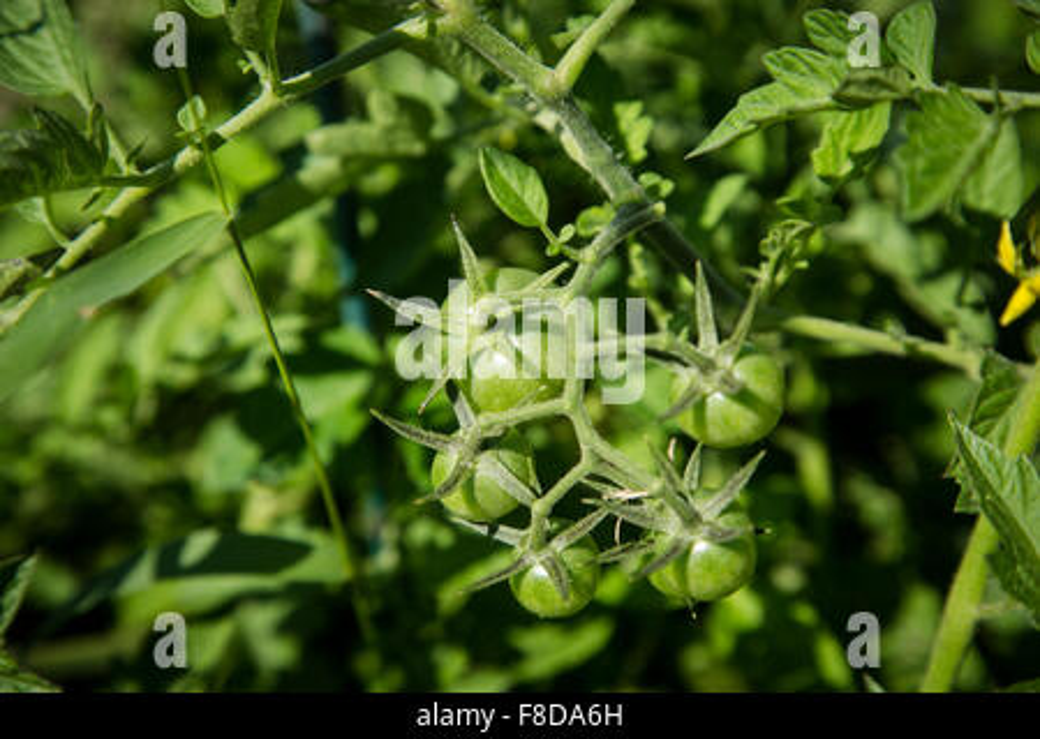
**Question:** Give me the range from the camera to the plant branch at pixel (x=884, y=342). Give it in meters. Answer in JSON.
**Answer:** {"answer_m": 0.29}

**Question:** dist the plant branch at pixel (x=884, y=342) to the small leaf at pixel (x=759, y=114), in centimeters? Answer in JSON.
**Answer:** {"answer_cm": 7}

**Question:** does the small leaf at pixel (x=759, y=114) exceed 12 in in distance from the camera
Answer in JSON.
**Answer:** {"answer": false}

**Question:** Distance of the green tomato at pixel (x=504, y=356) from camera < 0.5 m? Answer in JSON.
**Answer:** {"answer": true}

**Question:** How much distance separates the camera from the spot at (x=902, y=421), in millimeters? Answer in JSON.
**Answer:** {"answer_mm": 414}

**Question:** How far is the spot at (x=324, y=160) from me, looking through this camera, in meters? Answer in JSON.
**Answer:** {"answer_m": 0.31}

